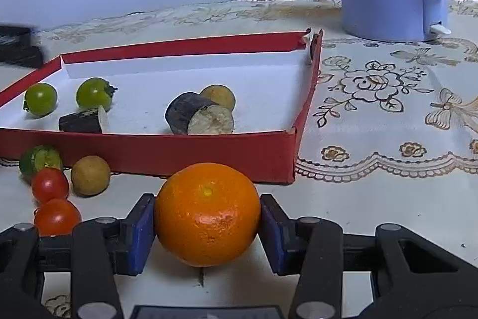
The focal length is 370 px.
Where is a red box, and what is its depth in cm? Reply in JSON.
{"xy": [262, 155], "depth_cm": 20.5}
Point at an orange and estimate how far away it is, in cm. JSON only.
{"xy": [206, 207], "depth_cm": 12.0}
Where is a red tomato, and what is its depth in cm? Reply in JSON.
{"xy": [57, 216], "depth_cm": 18.6}
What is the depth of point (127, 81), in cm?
40.3
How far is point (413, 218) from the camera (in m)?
0.163
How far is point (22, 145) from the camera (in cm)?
26.9
